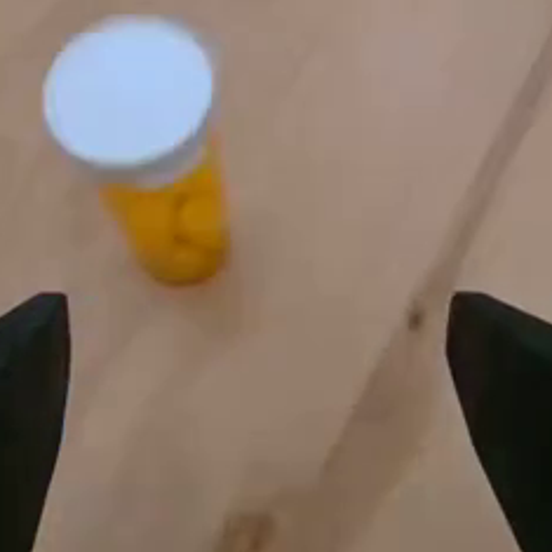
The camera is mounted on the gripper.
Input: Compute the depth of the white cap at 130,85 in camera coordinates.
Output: ~4.6 inches
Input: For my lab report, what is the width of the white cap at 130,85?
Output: ~1.0 inches
